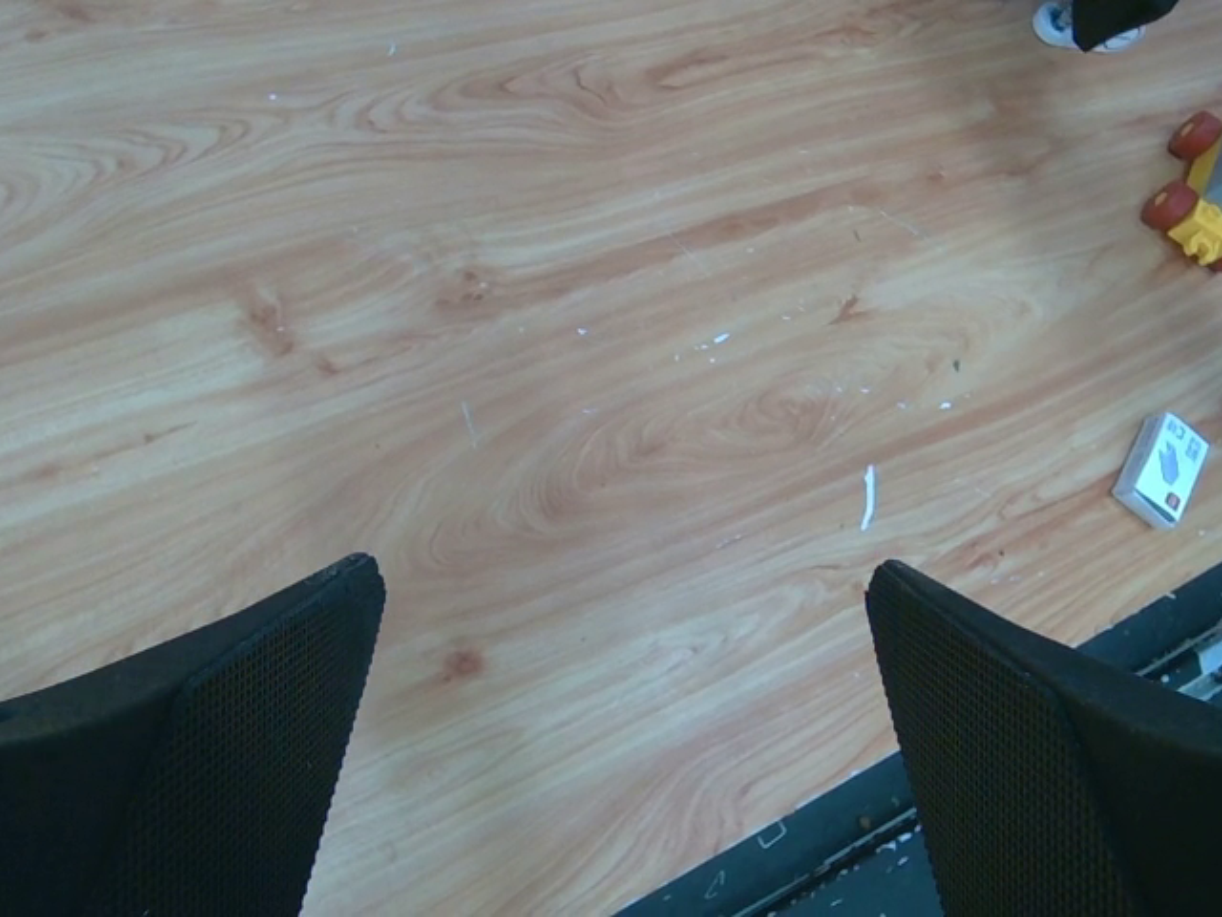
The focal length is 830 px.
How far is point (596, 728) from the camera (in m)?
0.346
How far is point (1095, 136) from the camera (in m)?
0.511
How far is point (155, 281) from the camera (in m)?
0.352
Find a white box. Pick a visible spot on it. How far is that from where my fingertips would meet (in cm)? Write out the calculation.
Where the fingertips would meet: at (621, 570), depth ≈ 14.9 cm
White box: at (1159, 476), depth ≈ 43.1 cm
Forward = object depth − fingertip depth = 43.1 − 14.9 = 28.2 cm
Right of the fingertips ≈ 28.2 cm
Down from the fingertips ≈ -1.3 cm
Straight-line distance = √(forward² + right² + down²) = √(28.2² + 28.2² + (-1.3)²) = 39.9 cm
